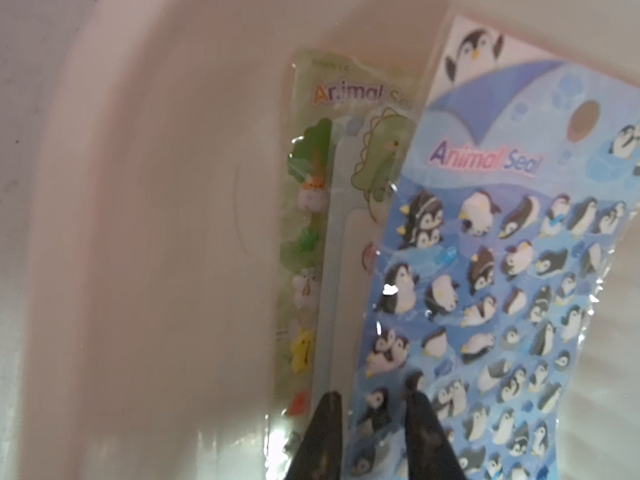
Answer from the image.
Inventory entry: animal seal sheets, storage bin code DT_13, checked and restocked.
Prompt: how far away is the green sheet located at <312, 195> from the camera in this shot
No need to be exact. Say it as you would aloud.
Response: Thirteen centimetres

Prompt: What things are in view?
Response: penguin sticker sheet, green animal sticker sheet, pale bin, dark gripper fingers

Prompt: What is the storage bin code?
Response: DT_13

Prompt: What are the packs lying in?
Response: a pale plastic bin

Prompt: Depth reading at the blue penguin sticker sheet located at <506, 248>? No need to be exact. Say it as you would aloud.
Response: Ten centimetres

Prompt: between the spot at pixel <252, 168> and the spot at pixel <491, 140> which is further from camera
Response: The spot at pixel <252, 168>

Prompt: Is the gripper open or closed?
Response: The gripper is partly open, with a gap between its fingers.

